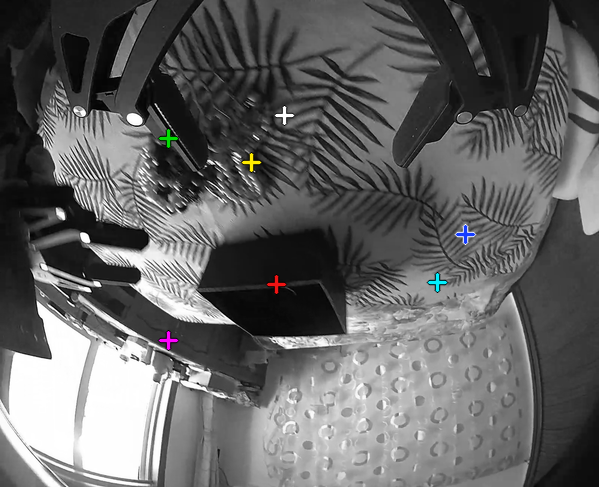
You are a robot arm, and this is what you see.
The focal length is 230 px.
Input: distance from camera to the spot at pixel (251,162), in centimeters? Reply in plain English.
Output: The photo places the spot at pixel (251,162) at a depth of 16.0 centimeters.
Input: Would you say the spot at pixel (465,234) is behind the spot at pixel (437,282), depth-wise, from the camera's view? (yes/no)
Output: no
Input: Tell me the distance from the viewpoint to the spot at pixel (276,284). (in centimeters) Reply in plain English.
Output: From the viewpoint of this photo, the spot at pixel (276,284) is 17.7 centimeters away.
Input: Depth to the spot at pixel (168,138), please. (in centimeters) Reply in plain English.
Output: The z-distance from the camera to the spot at pixel (168,138) is 7.7 centimeters.
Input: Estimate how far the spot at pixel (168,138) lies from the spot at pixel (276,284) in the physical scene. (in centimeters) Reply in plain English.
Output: The spot at pixel (276,284) and the spot at pixel (168,138) sit about 13.2 centimeters from each other.
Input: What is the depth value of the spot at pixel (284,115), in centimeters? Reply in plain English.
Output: From the viewpoint of this photo, the spot at pixel (284,115) is 13.8 centimeters away.
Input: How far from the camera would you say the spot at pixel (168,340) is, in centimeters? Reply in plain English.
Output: Relative to the camera, the spot at pixel (168,340) sits at a depth of 116.0 centimeters.
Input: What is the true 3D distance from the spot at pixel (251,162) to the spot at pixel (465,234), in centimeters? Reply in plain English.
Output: A string stretched from the spot at pixel (251,162) to the spot at pixel (465,234) would measure 21.7 centimeters.
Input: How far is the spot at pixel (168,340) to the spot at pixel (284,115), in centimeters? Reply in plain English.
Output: The distance separating the spot at pixel (168,340) and the spot at pixel (284,115) is roughly 151.6 centimeters.
